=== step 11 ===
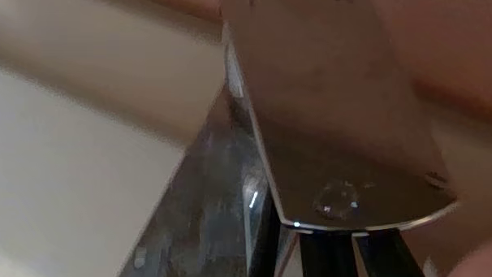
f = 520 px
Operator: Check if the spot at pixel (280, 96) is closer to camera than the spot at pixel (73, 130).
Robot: Yep
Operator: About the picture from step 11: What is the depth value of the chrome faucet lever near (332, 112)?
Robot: About 11.7 cm
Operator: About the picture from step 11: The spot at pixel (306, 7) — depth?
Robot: About 14.6 cm
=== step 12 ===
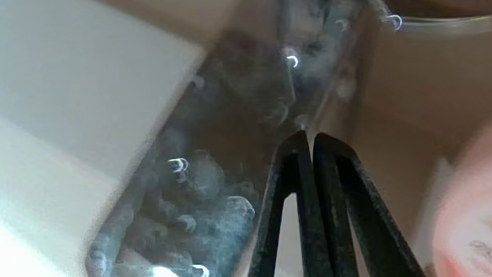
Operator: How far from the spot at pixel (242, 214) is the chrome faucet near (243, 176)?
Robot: About 1.1 cm
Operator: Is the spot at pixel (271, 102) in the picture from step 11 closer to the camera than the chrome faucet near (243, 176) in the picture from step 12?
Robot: Yep
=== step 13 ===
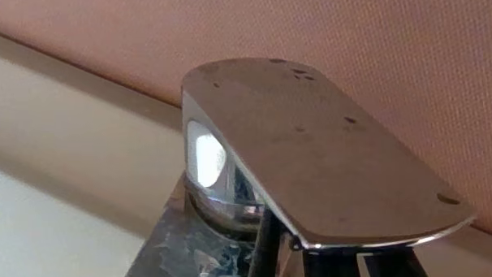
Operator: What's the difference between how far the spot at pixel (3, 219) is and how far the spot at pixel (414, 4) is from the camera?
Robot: About 13.7 cm
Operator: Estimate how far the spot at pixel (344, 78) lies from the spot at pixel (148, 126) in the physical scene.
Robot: About 9.7 cm
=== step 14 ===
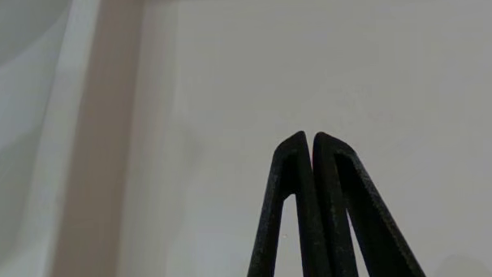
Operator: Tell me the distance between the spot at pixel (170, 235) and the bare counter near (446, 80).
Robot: About 18.0 cm
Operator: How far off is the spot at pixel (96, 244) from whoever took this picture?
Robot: About 23.3 cm
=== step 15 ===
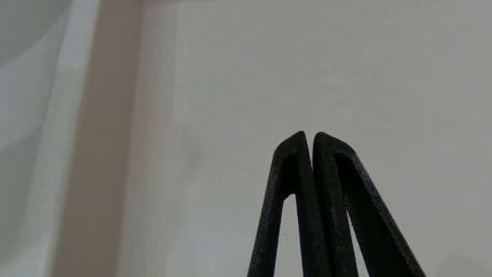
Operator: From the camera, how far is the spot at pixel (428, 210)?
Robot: About 25.2 cm
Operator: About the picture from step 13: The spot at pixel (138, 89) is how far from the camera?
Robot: About 24.4 cm
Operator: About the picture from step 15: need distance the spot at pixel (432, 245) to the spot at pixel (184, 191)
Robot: About 12.8 cm
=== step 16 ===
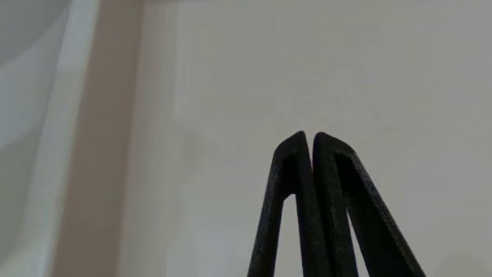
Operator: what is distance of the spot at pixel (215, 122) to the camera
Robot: About 30.1 cm
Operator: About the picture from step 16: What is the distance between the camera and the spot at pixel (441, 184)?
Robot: About 26.0 cm
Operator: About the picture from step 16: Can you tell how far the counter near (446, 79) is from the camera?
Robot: About 30.0 cm
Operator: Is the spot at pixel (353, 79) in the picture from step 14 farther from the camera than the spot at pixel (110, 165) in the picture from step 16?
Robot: Yep
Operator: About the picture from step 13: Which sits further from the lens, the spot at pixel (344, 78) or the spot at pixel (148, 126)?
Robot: The spot at pixel (148, 126)
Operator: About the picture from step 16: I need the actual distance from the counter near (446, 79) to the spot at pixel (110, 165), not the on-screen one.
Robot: About 19.4 cm
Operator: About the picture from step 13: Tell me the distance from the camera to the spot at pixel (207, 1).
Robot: About 19.7 cm
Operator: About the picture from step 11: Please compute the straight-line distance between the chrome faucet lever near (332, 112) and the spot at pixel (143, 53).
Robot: About 17.7 cm
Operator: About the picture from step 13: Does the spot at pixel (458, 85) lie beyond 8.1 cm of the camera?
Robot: Yep
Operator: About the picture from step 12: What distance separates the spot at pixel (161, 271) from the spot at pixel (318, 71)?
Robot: About 7.9 cm
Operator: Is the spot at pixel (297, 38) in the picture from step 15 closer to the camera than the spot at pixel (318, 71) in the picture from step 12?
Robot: Nope
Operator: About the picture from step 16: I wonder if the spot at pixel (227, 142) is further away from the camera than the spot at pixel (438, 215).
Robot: Yep
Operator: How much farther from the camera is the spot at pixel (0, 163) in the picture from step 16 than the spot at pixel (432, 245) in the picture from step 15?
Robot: 8.0 cm
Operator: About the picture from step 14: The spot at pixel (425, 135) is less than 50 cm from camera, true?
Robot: Yep
